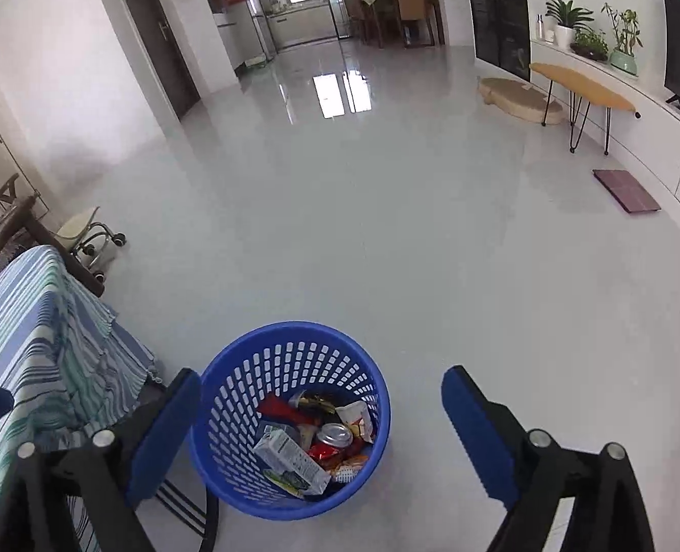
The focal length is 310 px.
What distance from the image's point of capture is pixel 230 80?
2.923 metres

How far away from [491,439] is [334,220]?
35.98 inches

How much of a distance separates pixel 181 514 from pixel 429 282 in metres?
0.771

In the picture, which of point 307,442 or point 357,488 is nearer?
point 357,488

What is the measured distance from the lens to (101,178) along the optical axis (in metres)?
1.991

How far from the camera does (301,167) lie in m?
1.235

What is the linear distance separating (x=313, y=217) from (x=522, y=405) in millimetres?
791

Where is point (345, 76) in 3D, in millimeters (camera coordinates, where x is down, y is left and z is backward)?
(-1633, -74, -2190)

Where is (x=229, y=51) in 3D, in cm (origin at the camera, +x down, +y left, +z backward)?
(-262.2, 121.2, -277.9)

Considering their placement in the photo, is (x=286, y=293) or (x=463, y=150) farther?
(x=463, y=150)

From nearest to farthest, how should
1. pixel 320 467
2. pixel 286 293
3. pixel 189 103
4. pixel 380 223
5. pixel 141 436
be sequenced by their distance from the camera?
pixel 141 436 → pixel 320 467 → pixel 286 293 → pixel 380 223 → pixel 189 103

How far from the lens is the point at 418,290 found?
0.731m

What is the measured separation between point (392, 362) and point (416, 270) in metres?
0.255

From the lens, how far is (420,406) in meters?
0.551

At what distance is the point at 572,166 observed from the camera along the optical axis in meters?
0.966

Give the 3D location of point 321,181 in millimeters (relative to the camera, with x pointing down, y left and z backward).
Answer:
(-351, 64, -1129)

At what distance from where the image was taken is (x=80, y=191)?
6.511ft

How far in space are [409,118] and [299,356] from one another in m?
1.380

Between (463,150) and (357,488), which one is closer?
(357,488)

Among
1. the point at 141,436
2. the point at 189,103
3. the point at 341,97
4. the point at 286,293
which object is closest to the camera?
the point at 141,436

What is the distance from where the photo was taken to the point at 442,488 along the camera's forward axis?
0.441 metres

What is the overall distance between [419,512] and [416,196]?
86.9 cm

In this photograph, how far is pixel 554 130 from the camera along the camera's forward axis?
45.93 inches
